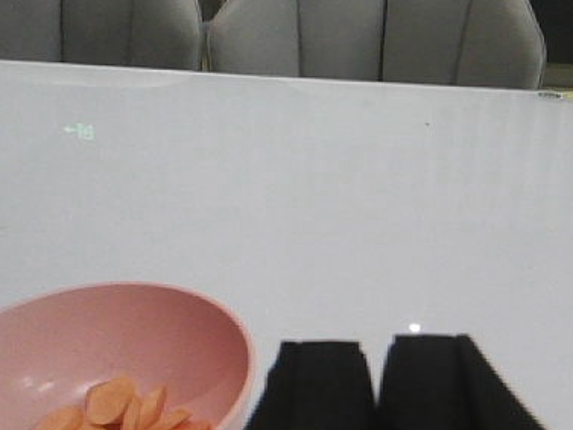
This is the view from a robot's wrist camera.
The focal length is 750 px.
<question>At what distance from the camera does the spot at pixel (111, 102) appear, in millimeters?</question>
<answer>about 791 millimeters</answer>
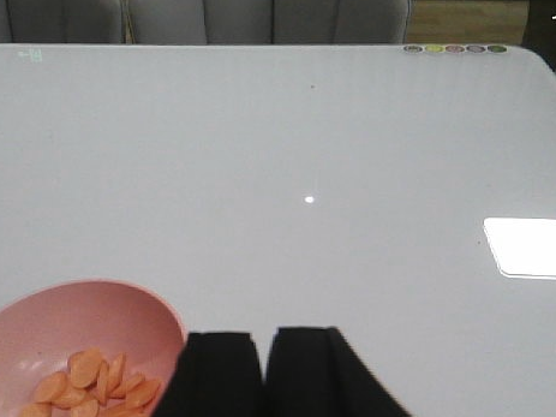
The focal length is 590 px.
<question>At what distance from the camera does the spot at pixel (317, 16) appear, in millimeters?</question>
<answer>about 1060 millimeters</answer>
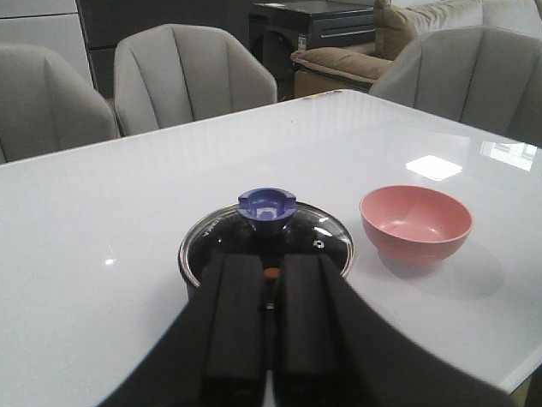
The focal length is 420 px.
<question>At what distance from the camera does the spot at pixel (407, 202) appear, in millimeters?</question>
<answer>about 600 millimeters</answer>
